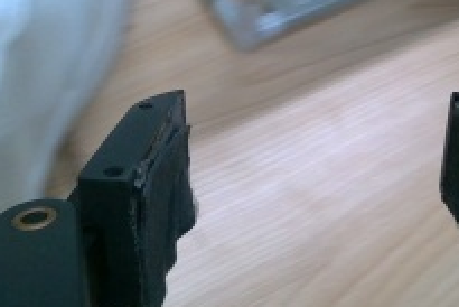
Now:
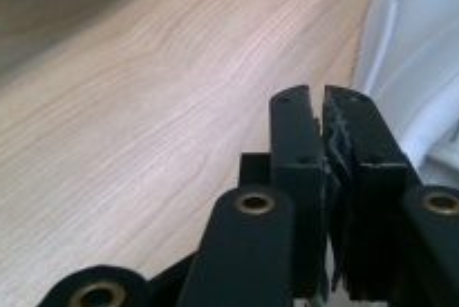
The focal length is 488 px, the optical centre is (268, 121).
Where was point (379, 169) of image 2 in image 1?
on the gripper
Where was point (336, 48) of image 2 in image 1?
out of view
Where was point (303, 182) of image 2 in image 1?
on the gripper
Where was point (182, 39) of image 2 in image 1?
out of view
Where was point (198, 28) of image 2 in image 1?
out of view
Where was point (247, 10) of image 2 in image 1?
out of view
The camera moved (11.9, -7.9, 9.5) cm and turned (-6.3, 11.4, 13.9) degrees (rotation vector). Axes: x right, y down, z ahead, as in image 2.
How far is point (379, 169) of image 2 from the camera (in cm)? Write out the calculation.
Same point in image 1: it moves with the camera, so can't triangulate
Depth: about 7.9 cm
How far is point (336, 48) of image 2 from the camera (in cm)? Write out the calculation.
Same point in image 1: out of view, so can't triangulate
Depth: about 23.1 cm
